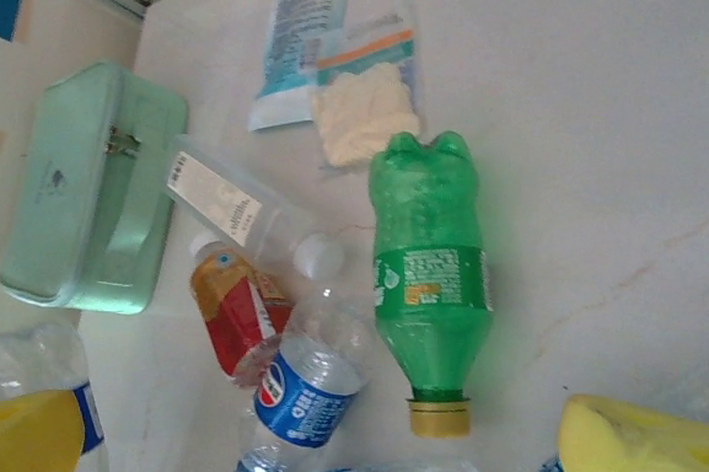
<question>How far does the arm still need to advance before the fingertips are even with the green bottle near <426, 280>? Reply in plain English.</question>
<answer>The green bottle near <426, 280> is 0.133m ahead.</answer>
<question>Where does the green bottle near <426, 280> sit, left or right, with respect to the gripper? Reply in plain English.</question>
<answer>I'd say right.</answer>
